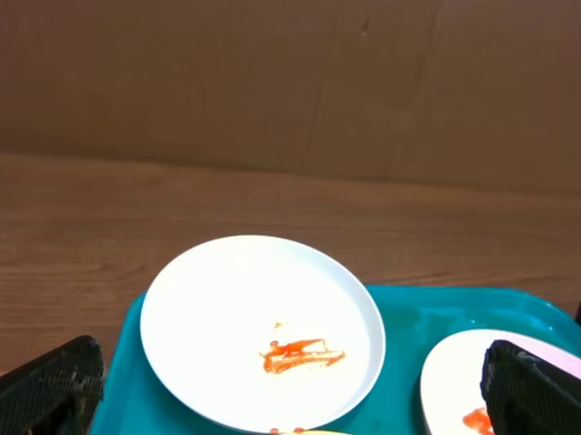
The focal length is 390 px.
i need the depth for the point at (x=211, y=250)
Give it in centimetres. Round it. around 35 cm
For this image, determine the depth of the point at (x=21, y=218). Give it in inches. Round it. around 16 in
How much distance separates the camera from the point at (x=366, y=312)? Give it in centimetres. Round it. around 33 cm
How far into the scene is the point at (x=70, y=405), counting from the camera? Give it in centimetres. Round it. around 8 cm
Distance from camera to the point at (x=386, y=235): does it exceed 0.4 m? yes
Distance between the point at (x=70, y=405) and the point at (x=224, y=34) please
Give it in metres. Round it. around 0.51 m
